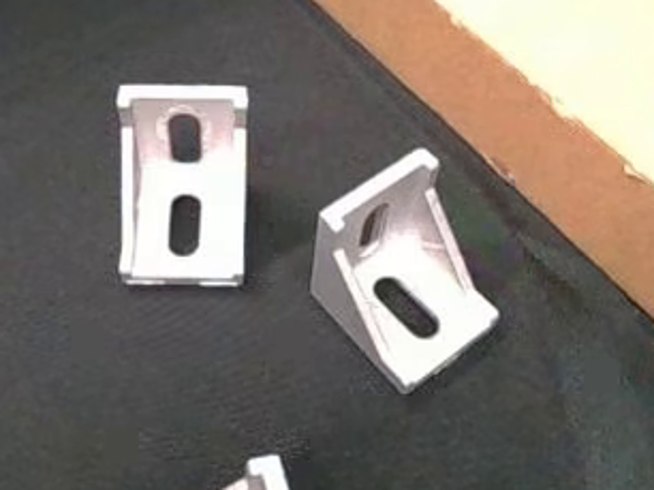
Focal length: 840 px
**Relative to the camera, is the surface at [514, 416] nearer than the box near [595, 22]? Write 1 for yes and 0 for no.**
1

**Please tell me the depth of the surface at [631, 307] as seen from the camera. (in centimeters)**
That's 25.3 cm.

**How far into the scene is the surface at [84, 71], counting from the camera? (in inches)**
It's 11.1 in away.

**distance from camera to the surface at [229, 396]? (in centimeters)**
It's 22.5 cm away.

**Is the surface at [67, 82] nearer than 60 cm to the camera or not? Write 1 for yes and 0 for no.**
1

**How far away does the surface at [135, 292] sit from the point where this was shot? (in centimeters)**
Depth: 23.9 cm.

